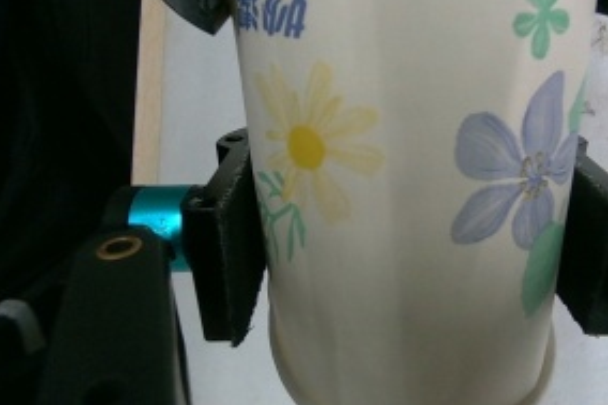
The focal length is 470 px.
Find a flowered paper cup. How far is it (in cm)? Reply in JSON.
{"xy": [414, 26], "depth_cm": 4.7}
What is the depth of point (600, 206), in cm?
7.2
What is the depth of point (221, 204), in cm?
6.6
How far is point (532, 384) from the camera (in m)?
0.074
